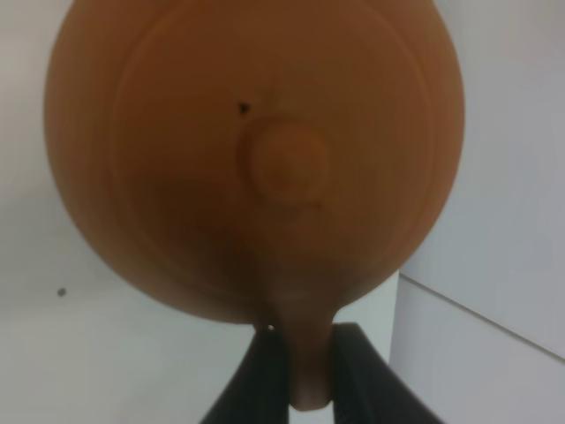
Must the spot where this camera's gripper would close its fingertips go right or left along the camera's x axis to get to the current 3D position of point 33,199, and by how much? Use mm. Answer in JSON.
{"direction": "left", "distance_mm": 83}

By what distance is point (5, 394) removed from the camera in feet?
0.630

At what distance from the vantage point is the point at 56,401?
0.685 ft

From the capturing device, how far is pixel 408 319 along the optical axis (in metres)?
0.426

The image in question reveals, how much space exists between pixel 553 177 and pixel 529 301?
0.084 metres

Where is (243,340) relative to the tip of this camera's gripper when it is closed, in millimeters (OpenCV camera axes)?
(-24, 37, 161)

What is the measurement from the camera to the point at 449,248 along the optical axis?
1.229ft

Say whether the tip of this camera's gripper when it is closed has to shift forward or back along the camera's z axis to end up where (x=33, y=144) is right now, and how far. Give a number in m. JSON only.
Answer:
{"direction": "forward", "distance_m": 0.049}

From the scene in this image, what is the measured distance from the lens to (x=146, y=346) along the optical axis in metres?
0.232

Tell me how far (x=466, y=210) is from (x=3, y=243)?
10.76 inches

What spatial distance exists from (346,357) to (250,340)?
194 millimetres

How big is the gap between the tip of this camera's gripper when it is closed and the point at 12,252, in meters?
0.108

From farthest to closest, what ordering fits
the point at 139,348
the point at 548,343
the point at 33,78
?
the point at 548,343
the point at 139,348
the point at 33,78

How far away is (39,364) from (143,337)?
0.142 feet

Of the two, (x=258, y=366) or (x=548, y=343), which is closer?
(x=258, y=366)

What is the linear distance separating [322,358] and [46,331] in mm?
128

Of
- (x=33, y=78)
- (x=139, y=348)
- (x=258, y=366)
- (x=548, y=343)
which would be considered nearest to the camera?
(x=258, y=366)

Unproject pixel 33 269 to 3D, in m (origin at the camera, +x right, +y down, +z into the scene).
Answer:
(-0.085, 0.019, 0.184)

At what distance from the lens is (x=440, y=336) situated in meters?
0.411

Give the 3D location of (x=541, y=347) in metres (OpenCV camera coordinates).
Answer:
(0.161, 0.084, 0.340)

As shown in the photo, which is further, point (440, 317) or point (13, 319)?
point (440, 317)

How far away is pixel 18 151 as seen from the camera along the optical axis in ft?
0.546

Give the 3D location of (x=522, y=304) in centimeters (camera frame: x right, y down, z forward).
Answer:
(14.8, 5.7, 33.9)

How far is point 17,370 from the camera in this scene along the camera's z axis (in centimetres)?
19.3

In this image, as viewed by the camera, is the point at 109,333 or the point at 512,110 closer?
the point at 109,333

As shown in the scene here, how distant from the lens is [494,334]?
367 millimetres
